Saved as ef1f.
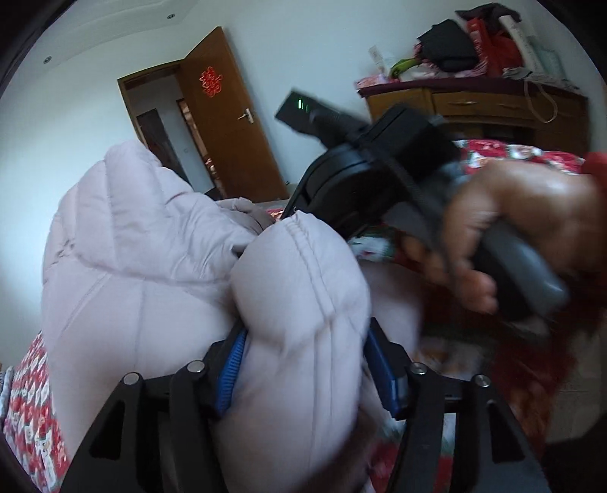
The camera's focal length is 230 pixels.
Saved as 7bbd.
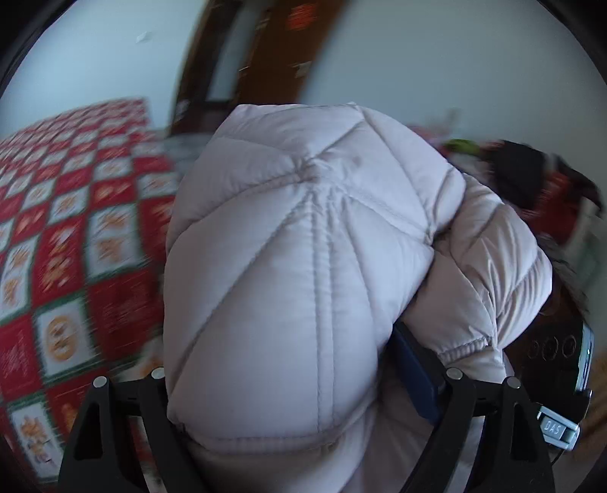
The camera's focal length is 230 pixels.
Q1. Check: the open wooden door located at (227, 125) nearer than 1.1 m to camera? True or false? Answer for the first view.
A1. False.

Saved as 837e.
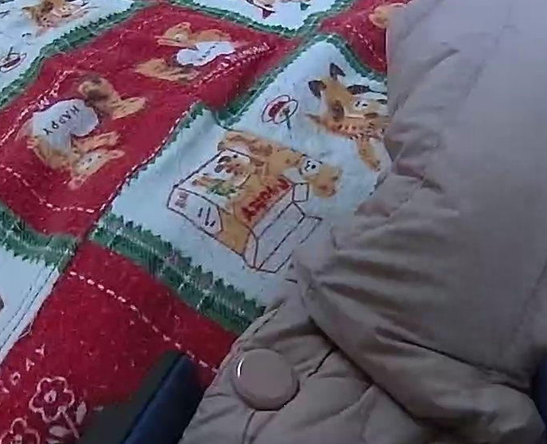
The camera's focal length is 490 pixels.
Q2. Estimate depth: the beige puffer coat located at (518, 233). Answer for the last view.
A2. 0.10 m.

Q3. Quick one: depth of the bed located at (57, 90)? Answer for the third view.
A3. 0.18 m.

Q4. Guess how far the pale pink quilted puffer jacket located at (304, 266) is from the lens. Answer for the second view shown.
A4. 0.07 m.

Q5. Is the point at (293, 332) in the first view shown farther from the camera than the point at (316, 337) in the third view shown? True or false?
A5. False.

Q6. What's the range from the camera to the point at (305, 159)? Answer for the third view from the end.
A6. 1.97 m.

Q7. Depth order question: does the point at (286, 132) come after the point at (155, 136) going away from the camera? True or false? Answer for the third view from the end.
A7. False.

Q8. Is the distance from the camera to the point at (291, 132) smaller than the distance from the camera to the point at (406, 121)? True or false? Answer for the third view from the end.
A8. False.

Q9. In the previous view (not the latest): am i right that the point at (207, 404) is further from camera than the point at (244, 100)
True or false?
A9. False.

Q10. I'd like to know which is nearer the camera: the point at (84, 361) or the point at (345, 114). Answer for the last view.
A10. The point at (84, 361).

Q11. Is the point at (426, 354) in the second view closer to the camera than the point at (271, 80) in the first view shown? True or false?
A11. True.

